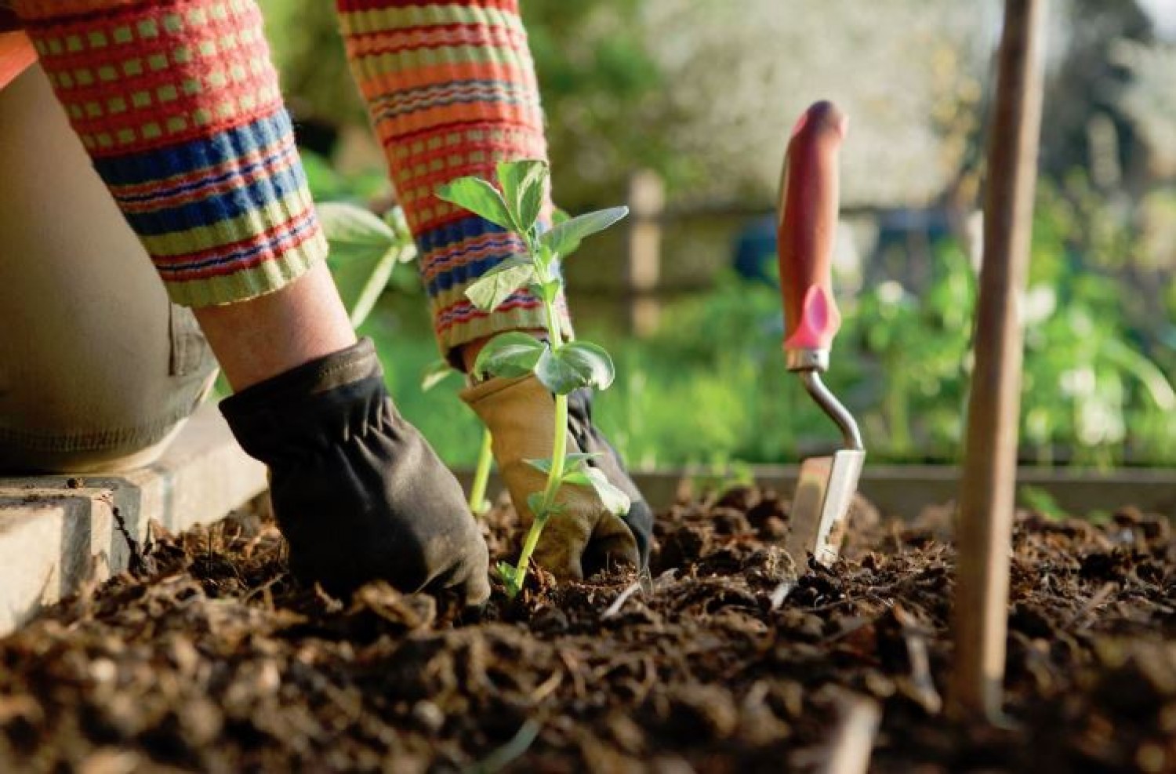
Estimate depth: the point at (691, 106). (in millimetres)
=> 5095
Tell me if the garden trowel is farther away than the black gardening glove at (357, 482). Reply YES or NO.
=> YES
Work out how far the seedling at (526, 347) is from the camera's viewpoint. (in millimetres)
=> 905
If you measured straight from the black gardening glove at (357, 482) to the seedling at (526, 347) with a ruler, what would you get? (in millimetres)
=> 110
